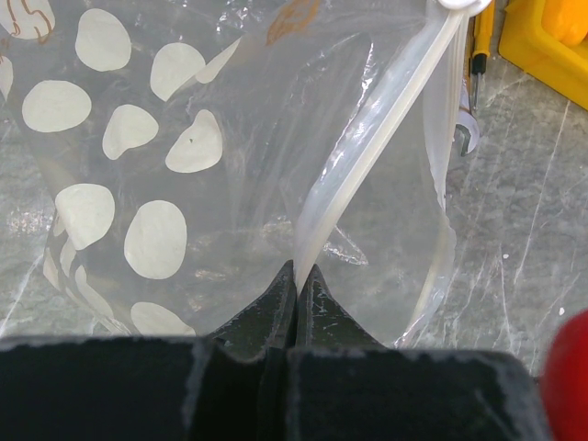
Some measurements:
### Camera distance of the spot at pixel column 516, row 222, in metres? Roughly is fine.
Roughly 0.43 m from the viewpoint.

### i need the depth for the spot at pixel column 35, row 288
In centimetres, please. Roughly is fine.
The camera is 29 cm from the spot at pixel column 35, row 288.

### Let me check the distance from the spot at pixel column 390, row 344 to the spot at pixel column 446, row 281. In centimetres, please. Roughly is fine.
9 cm or so.

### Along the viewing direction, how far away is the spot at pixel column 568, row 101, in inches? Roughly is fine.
Roughly 19 in from the viewpoint.

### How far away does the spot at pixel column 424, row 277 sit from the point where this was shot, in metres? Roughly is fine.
It's 0.39 m away.

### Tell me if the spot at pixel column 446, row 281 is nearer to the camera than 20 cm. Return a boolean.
False

